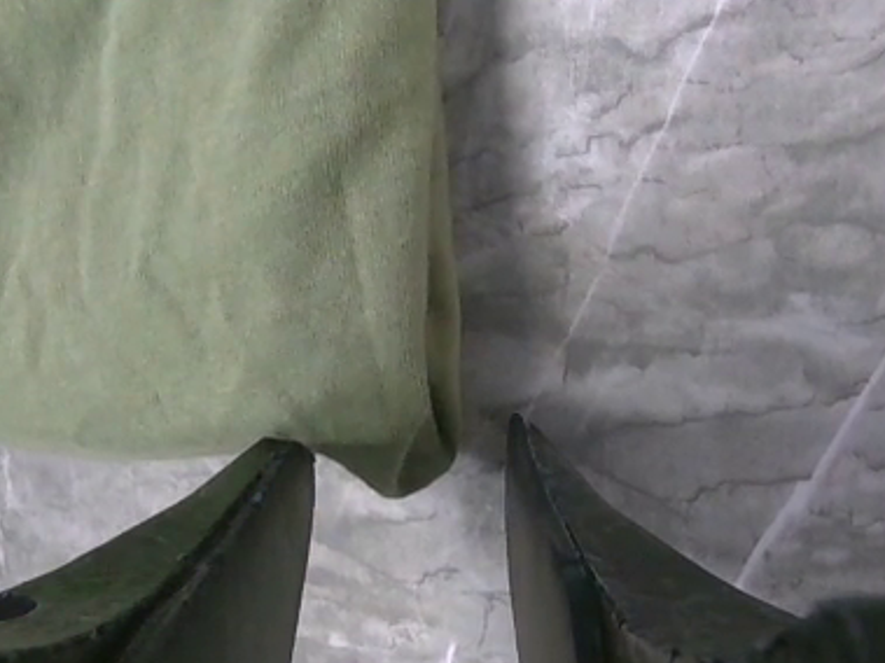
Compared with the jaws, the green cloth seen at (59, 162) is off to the left.
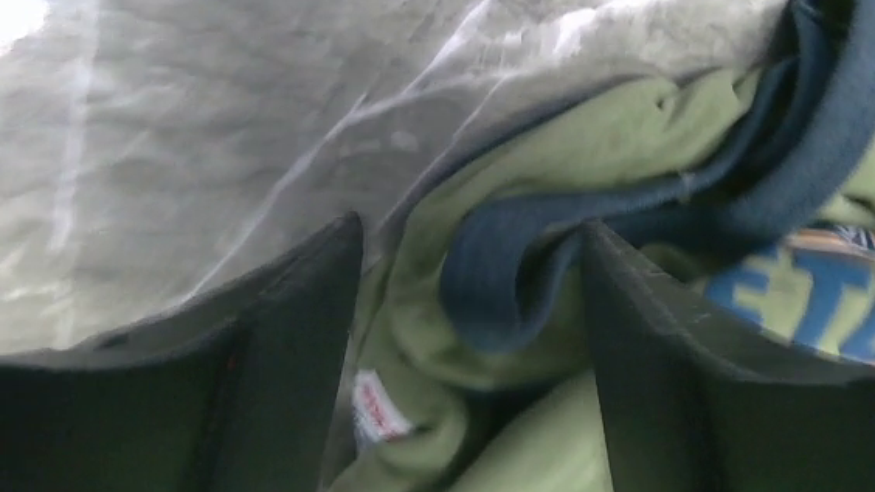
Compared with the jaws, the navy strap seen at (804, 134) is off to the right.
